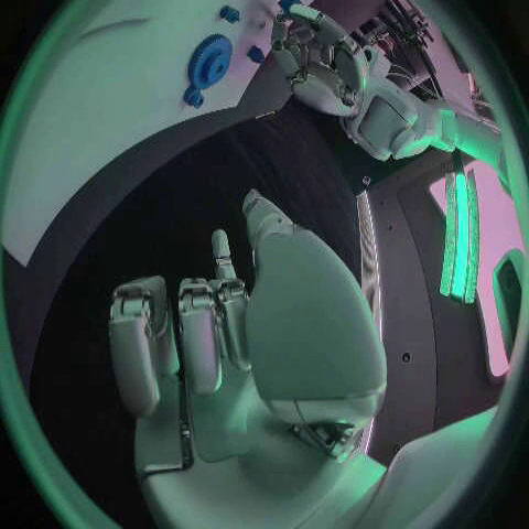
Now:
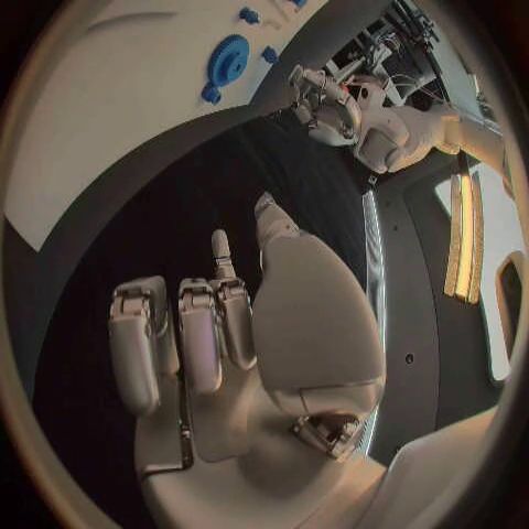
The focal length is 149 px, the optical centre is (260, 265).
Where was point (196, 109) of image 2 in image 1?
[180, 112]
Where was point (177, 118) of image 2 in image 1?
[161, 122]
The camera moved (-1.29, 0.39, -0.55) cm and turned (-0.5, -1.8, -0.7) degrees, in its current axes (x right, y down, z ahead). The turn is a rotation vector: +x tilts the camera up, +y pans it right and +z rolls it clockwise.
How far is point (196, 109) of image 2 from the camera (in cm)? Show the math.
In image 1: (180, 112)
Lens distortion: too large to triangulate
Depth by eye ~ 14.5 cm
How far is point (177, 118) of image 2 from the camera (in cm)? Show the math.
In image 1: (161, 122)
Lens distortion: too large to triangulate
Depth by eye ~ 13.0 cm
